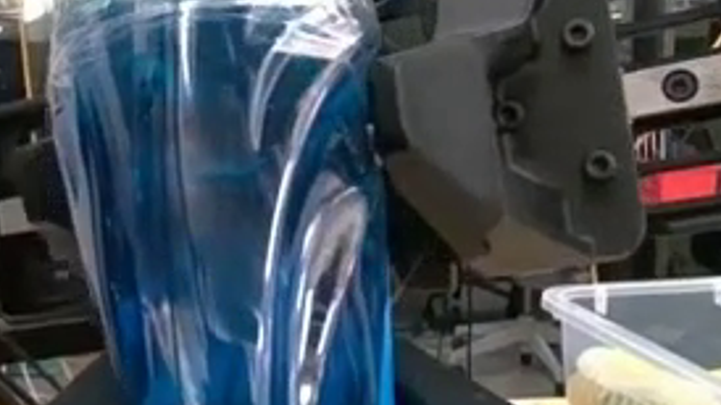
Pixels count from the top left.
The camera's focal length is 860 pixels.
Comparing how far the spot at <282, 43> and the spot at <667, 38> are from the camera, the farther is the spot at <667, 38>.
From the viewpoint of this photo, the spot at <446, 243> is 5.9 inches away.
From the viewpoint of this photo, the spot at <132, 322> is 3.0 inches away.
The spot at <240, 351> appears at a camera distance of 3.0 inches.
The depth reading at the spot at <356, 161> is 3.3 inches.
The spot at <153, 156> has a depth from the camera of 3.1 inches.
